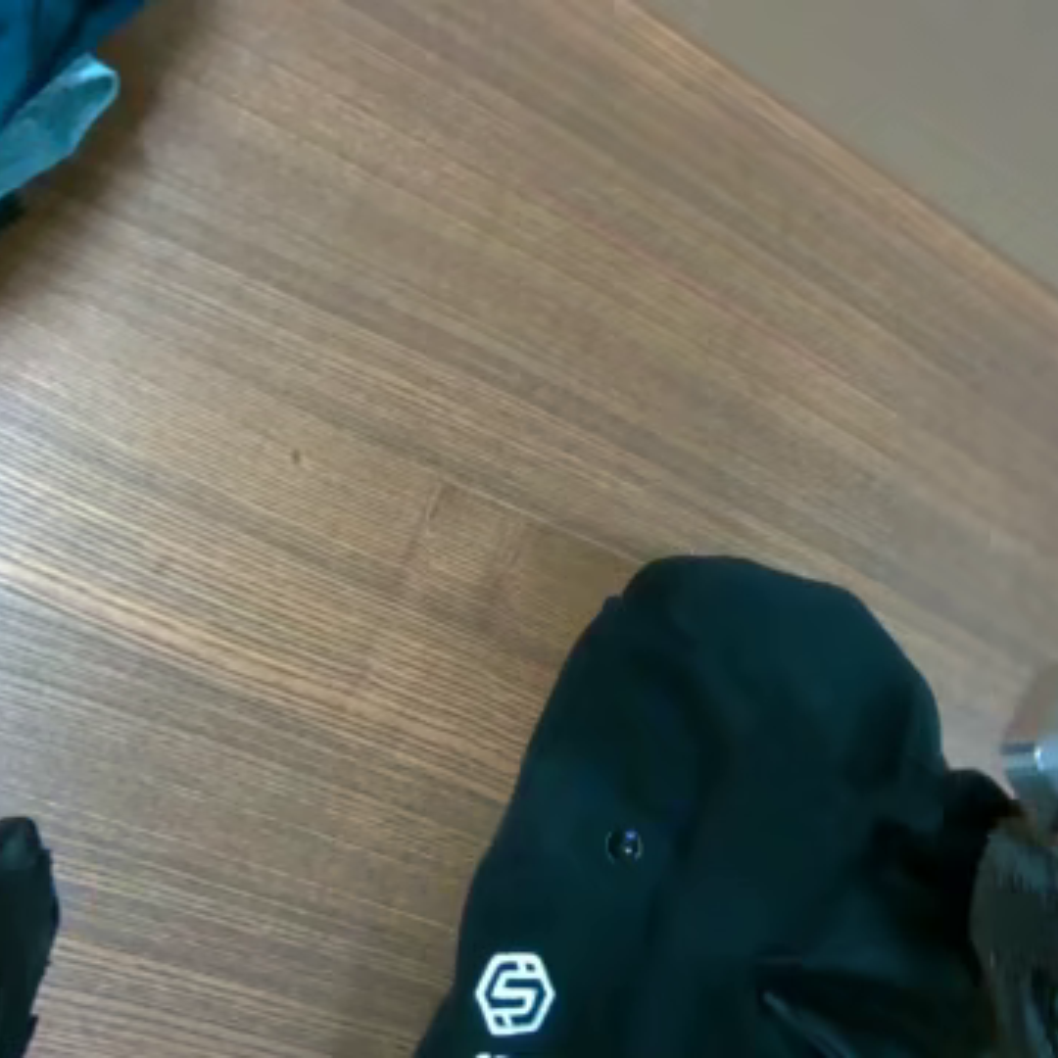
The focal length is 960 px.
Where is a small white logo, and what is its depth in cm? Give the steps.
Pixel: (515, 988)
Opposite edges: (477, 994), (553, 994)
Size in the image = 553 - 477 = 76 px
Real size ≈ 2.2 cm
Distance from the camera = focal length × real size / size in the image = 960 × 2.2 / 76 = 27.8 cm
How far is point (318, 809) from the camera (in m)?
0.32
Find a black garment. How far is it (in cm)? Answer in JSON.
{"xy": [733, 862], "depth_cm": 29.0}
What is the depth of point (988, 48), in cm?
44.0
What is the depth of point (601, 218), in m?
0.43
